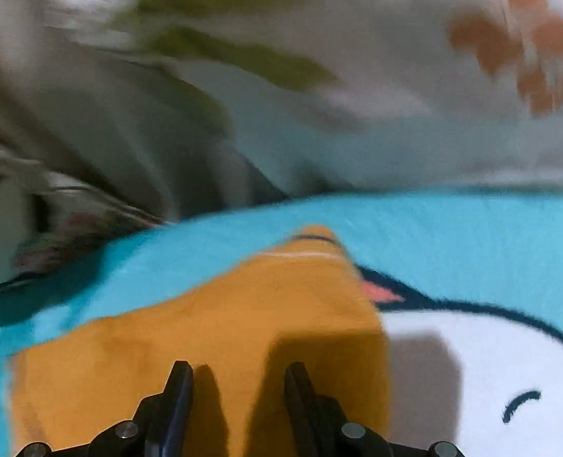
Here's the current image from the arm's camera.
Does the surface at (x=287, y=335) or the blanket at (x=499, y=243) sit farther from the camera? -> the blanket at (x=499, y=243)
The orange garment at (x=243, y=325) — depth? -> 12.2 cm
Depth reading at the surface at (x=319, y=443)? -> 6.5 cm
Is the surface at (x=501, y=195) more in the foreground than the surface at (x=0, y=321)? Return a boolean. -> true
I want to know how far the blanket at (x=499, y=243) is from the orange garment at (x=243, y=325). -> 15.4 cm
